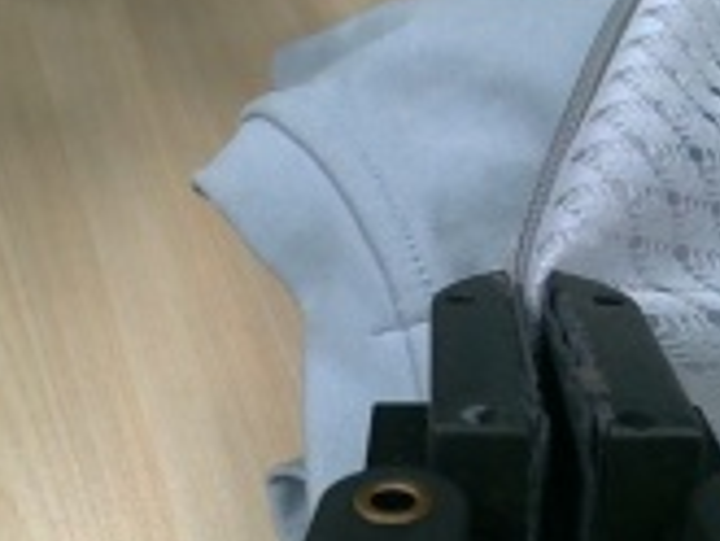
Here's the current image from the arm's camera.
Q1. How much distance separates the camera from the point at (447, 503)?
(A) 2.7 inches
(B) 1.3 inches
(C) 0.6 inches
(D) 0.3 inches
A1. (A) 2.7 inches

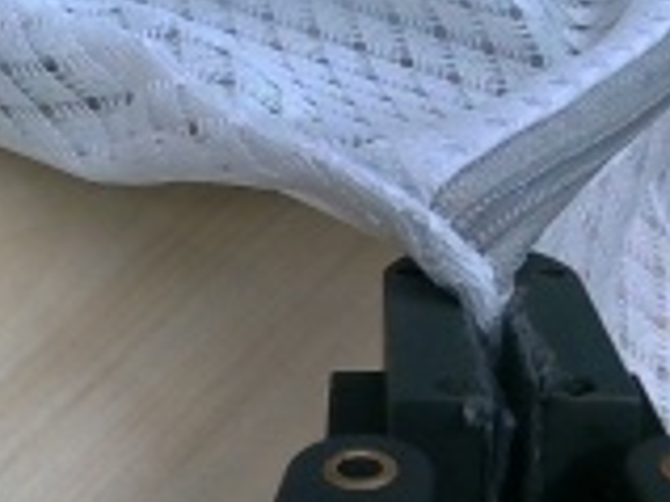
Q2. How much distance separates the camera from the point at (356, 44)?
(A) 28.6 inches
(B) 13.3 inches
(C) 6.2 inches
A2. (C) 6.2 inches

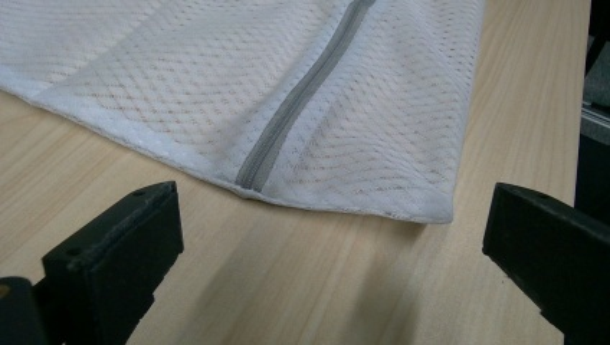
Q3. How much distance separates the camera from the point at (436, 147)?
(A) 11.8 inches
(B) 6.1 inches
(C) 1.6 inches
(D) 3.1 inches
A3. (B) 6.1 inches

